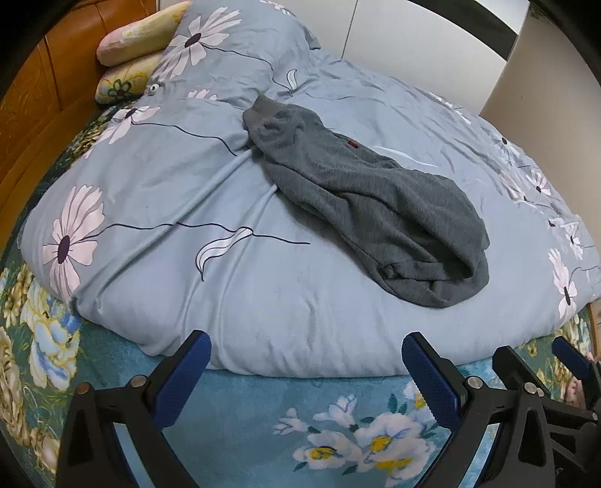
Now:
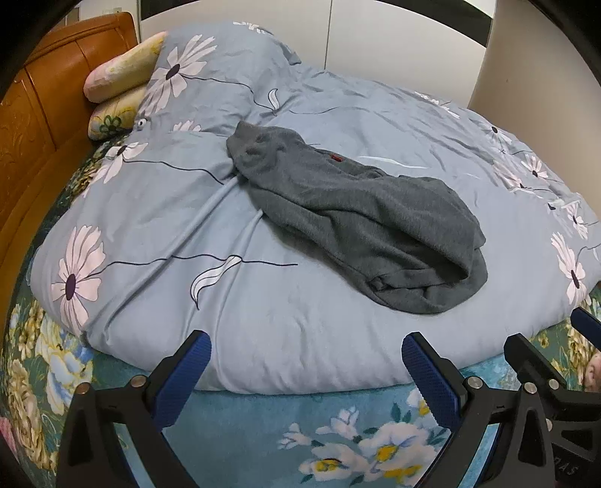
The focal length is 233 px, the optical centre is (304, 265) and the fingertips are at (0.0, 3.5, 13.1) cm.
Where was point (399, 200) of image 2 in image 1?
[416, 192]
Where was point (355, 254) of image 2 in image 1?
[369, 239]
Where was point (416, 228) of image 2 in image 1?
[431, 222]
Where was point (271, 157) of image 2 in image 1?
[290, 134]
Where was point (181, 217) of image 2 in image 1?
[190, 184]
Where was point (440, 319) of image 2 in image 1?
[441, 315]
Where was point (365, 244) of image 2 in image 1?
[381, 231]
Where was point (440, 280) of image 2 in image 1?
[446, 276]
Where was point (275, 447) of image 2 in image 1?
[271, 432]
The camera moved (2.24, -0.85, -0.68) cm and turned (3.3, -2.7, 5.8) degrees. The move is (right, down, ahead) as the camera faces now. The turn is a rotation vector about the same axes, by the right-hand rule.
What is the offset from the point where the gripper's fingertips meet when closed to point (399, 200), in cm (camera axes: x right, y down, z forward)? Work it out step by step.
In image 1: (416, 192)
Lens distortion: too large to triangulate
Depth by eye ≈ 22.8 cm
Right of the camera ≈ 10.1 cm
Down from the camera ≈ -6.9 cm
From the fingertips = (right, down, depth) - fingertips = (10.1, -6.9, 22.8) - (0.0, 3.5, 13.1) = (10.1, -10.4, 9.7) cm
Would the fingertips close on that exact spot? no
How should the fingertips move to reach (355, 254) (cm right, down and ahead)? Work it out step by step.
In image 1: (369, 239)
Lens distortion: too large to triangulate
Depth by eye ≈ 22.8 cm
Right of the camera = (x - centre x) · depth / focal length = (355 - 304) · 22.8 / 233 = 5.0 cm
Down from the camera = (y - centre y) · depth / focal length = (254 - 265) · 22.8 / 233 = -1.1 cm
From the fingertips = (right, down, depth) - fingertips = (5.0, -1.1, 22.8) - (0.0, 3.5, 13.1) = (5.0, -4.6, 9.7) cm
Would the fingertips close on that exact spot? no
